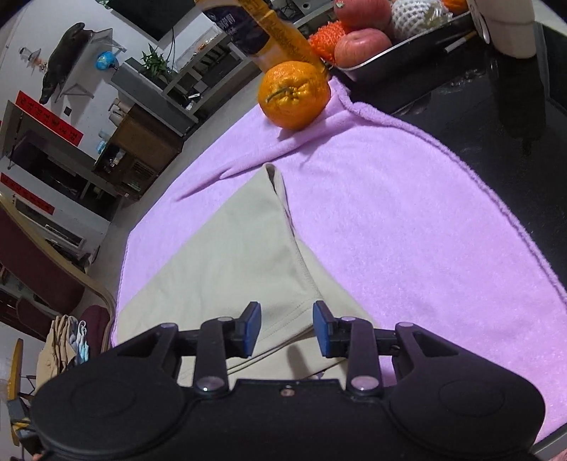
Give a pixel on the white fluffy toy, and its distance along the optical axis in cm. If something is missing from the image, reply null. null
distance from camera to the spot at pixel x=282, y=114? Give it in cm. 30.2
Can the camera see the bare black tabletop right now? yes
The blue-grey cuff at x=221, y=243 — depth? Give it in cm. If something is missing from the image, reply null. null
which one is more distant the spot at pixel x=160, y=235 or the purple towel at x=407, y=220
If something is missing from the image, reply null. spot at pixel x=160, y=235
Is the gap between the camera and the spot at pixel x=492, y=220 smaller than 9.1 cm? no
